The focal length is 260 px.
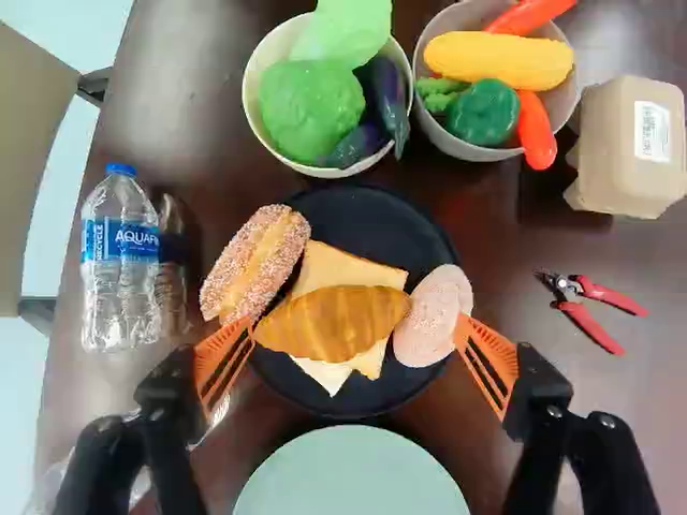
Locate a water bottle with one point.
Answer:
[119, 263]

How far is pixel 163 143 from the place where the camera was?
30.8cm

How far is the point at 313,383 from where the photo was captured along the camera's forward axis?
28.2 centimetres

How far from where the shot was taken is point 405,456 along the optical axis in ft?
0.89

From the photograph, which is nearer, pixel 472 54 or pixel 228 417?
pixel 472 54

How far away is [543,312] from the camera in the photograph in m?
0.29

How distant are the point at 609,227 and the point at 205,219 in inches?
18.73

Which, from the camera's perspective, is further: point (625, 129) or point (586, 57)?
point (586, 57)

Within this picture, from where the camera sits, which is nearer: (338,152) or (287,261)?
(338,152)

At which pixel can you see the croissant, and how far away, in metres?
(335, 322), 0.210 metres

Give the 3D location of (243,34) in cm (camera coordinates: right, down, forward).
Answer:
(-13.9, -29.1, 31.4)

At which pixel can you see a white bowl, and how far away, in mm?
[253, 114], 247 mm

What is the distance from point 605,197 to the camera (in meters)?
0.25

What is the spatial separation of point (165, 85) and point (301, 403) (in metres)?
0.41

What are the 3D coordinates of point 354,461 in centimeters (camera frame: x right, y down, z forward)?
(0.0, 20.9, 27.4)

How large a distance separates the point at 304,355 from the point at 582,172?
0.34 meters

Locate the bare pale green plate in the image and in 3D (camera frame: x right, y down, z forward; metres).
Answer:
(349, 477), at (-0.005, 0.227, 0.274)

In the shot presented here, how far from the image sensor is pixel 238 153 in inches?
12.04

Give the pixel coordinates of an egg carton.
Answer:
(630, 148)

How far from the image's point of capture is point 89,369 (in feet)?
0.94

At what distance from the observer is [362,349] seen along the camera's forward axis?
0.22 m

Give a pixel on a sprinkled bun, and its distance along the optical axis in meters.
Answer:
[256, 265], 0.232 meters

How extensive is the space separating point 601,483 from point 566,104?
31.6cm
